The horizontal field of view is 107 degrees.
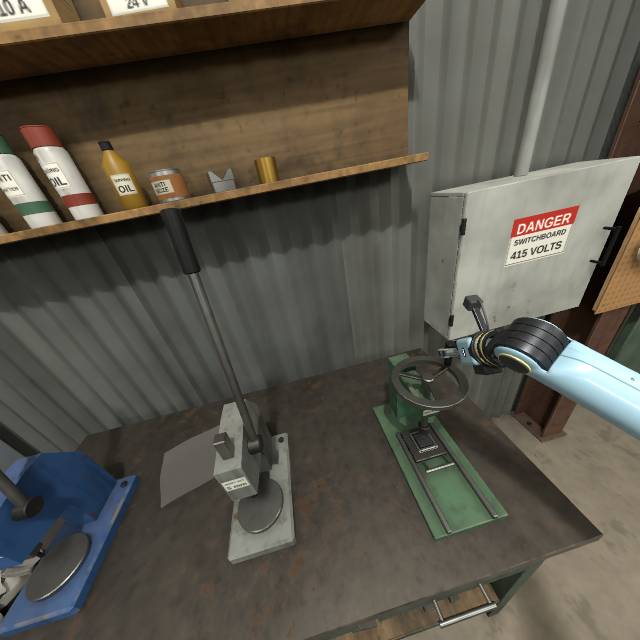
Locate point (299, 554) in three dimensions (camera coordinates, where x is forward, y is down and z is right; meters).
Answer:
(0.551, 0.551, -0.048)

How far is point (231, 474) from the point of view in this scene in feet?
1.578

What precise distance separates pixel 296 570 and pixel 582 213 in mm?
1345

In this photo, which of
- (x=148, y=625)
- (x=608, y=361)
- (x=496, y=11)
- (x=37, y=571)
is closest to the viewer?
(x=608, y=361)

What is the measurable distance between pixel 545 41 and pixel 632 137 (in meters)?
0.587

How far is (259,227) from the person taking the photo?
2.653 feet

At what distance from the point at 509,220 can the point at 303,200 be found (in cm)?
67.2

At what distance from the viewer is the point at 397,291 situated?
40.76 inches

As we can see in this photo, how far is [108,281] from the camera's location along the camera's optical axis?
807 mm

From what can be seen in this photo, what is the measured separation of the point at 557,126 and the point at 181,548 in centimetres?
175.5

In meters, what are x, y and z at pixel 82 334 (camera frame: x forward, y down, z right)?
(0.869, 0.054, -0.881)

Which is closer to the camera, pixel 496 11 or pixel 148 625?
pixel 148 625

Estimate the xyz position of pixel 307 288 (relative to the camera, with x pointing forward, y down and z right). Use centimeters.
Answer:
(94.9, -12.8, -5.1)

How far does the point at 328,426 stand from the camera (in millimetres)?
827

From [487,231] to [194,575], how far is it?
1237mm

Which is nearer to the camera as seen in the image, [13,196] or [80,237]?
[13,196]

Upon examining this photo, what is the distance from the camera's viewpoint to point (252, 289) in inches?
35.95

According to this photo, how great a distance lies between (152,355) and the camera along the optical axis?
0.967 m

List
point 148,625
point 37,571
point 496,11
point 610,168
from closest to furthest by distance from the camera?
point 148,625
point 37,571
point 496,11
point 610,168

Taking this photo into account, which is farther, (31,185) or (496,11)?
(496,11)

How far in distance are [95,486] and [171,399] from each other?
0.410 metres

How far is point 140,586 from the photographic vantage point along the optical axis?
21.65 inches

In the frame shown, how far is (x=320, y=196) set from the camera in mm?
804
